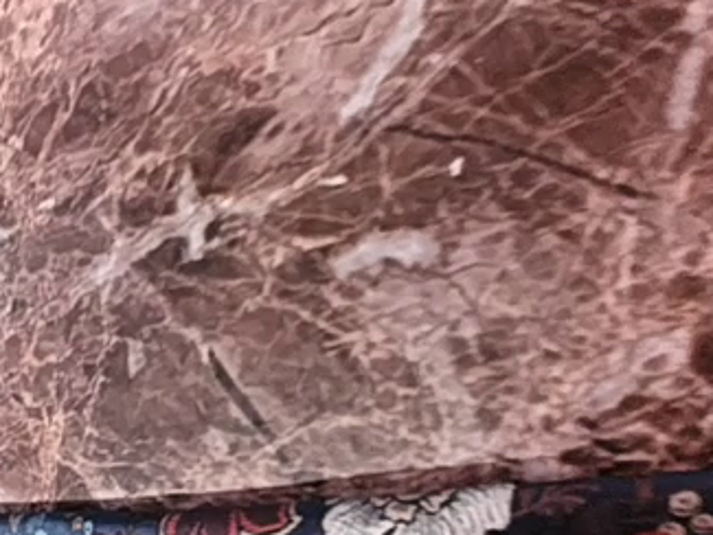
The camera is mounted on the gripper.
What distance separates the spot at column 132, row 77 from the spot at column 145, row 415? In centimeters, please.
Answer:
5.5cm
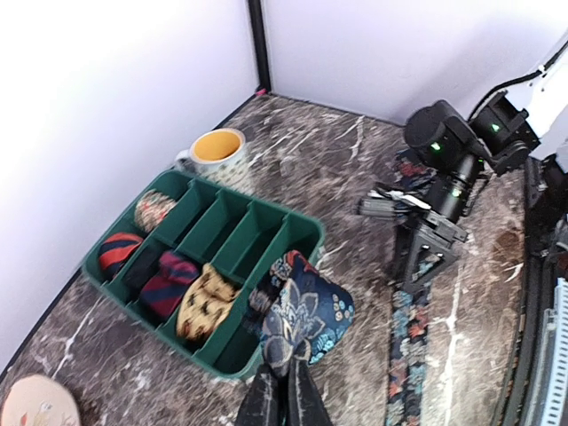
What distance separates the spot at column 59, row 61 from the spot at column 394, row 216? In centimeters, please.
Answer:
54.3cm
